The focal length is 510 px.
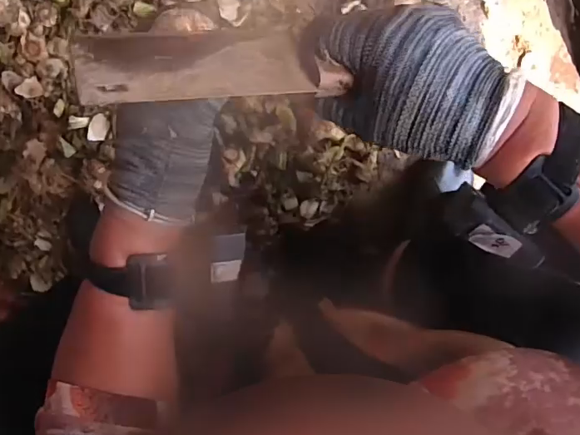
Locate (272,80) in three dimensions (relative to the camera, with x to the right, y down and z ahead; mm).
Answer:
(-9, -74, 272)

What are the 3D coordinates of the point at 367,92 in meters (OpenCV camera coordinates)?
(0.043, -0.069, 0.277)

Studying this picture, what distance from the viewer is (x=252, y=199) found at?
62.3 centimetres

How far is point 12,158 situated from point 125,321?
44.4cm

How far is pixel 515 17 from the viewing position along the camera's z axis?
62.3 cm

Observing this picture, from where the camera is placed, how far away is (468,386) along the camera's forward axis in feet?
0.81

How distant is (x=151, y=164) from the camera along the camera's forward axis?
29.3 cm

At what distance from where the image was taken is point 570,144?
0.821 ft

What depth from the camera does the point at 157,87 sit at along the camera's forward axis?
246 mm

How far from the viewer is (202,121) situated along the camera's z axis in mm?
293

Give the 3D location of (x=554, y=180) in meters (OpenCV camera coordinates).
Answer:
(0.145, -0.015, 0.253)

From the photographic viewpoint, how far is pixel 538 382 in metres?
0.24

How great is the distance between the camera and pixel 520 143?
0.26 meters
